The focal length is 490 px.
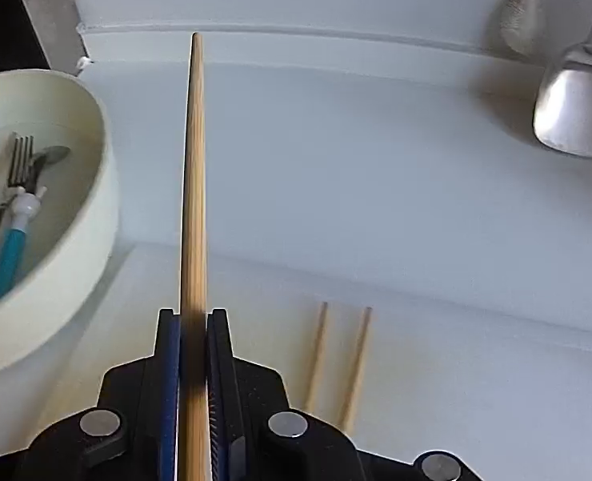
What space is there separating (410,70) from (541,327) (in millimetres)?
282

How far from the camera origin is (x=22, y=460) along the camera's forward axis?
0.062 meters

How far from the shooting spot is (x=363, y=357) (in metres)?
0.280

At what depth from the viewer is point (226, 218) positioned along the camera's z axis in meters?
0.362

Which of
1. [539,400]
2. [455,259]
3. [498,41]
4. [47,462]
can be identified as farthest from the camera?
[498,41]

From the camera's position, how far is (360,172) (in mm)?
390

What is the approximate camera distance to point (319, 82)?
1.534ft

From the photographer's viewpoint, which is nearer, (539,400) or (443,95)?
(539,400)

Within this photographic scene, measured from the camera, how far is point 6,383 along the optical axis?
27.6cm

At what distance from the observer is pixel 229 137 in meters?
0.419

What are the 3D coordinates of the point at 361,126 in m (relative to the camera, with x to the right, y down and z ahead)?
(0.060, -0.099, 0.426)

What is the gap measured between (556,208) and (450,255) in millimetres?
114

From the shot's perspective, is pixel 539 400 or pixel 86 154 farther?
pixel 86 154

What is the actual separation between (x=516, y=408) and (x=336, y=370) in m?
0.114

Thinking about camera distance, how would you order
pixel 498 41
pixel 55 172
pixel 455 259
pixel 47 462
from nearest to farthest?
pixel 47 462, pixel 455 259, pixel 55 172, pixel 498 41

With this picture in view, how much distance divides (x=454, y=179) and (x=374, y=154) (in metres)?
0.069

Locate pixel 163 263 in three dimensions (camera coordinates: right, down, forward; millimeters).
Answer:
(-90, 16, 328)

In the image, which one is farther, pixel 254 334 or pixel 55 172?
pixel 55 172

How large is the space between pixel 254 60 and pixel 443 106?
0.654ft

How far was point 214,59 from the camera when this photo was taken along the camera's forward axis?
19.41 inches

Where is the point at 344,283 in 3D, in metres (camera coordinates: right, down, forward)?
(0.032, 0.028, 0.320)

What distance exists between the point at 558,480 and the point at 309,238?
0.236m

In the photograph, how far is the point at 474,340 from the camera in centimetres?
28.9
